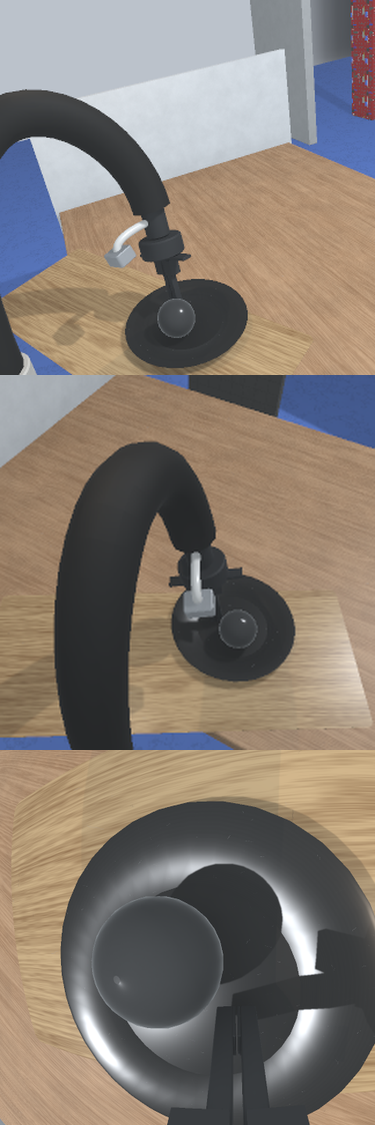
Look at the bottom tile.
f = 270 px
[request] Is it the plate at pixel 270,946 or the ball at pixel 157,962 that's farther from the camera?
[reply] plate
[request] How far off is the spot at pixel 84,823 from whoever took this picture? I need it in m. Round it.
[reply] 0.19
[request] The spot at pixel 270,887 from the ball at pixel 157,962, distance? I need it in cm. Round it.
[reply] 7
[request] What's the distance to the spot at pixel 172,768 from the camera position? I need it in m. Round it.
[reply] 0.15
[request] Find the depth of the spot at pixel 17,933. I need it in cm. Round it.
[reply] 25
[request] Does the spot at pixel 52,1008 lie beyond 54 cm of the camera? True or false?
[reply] False
